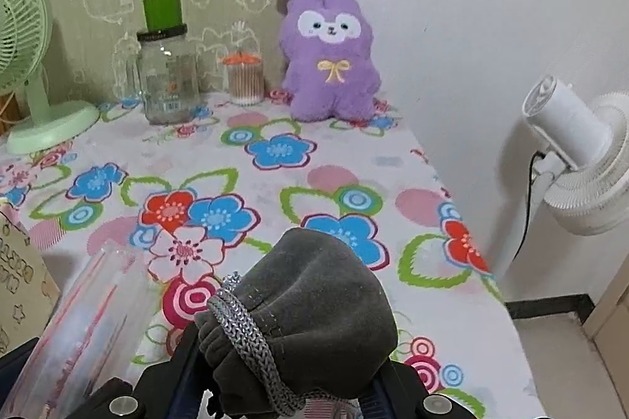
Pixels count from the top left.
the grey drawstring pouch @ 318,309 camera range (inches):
3.9
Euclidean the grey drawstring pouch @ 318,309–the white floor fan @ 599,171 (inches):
24.6
